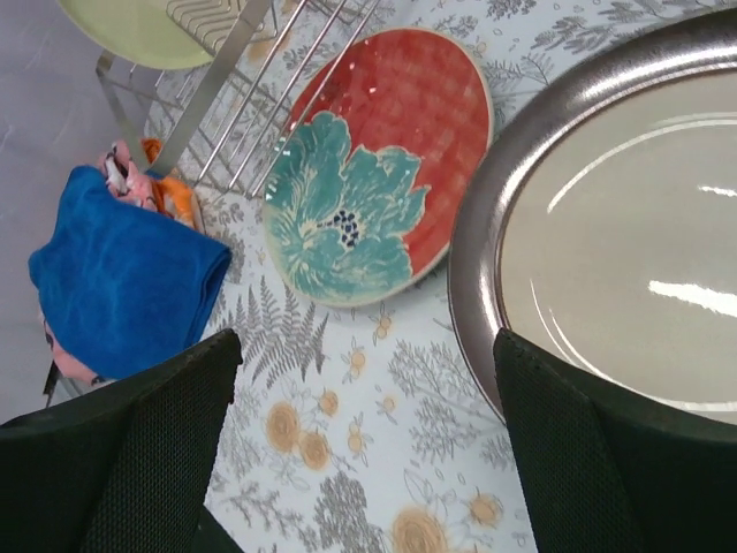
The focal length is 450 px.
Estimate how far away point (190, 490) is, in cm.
11.0
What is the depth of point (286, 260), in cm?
37.5
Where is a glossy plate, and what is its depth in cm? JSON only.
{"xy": [366, 183], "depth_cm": 35.4}
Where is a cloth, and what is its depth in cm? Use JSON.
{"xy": [127, 279], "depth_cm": 46.1}
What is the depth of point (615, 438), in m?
0.075
